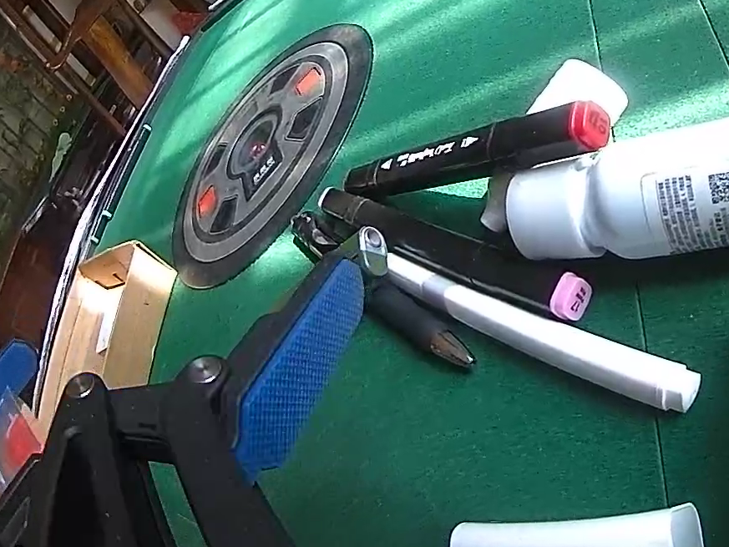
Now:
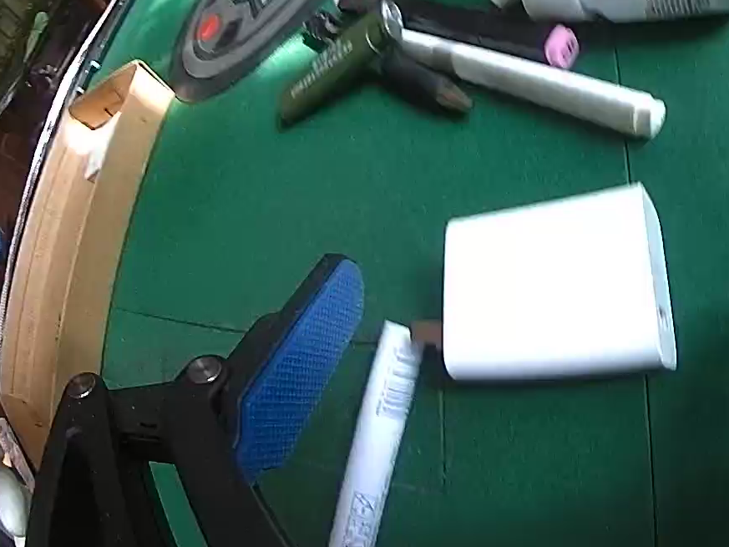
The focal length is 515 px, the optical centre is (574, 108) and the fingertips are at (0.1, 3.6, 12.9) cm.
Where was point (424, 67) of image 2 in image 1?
[415, 303]
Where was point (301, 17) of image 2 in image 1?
[291, 207]
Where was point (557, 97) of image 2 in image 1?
[568, 363]
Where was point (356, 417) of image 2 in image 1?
out of view
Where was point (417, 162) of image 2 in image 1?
[418, 418]
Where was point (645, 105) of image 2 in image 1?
[674, 384]
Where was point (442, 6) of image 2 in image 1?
[430, 227]
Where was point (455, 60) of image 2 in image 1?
[448, 304]
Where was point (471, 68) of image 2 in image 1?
[466, 316]
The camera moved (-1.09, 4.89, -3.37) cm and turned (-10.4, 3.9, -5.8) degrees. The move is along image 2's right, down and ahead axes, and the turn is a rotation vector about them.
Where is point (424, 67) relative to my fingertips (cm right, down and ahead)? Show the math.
Same point in image 1: (415, 303)
Lens distortion: too large to triangulate
Depth ≈ 20.2 cm
Right of the camera ≈ -6.1 cm
Down from the camera ≈ -1.7 cm
From the fingertips = (right, down, depth) - fingertips = (-6.1, -1.7, 20.2) - (0.1, 3.6, 12.9) = (-6.2, -5.3, 7.3) cm
Is that point where the fingertips would close? no
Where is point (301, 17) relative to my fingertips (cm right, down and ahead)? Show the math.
Same point in image 1: (291, 207)
Lens distortion: too large to triangulate
Depth ≈ 27.7 cm
Right of the camera ≈ -16.6 cm
Down from the camera ≈ -5.6 cm
From the fingertips = (right, down, depth) - fingertips = (-16.6, -5.6, 27.7) - (0.1, 3.6, 12.9) = (-16.7, -9.2, 14.8) cm
Is that point where the fingertips would close? no
